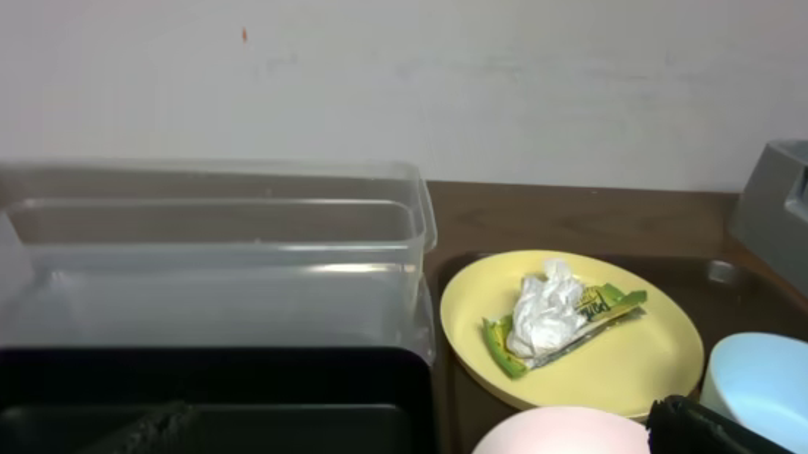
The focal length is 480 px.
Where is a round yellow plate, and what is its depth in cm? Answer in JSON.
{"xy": [638, 365], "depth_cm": 33.4}
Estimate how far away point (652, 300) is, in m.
0.375
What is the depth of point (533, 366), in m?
0.322
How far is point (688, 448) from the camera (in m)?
0.079
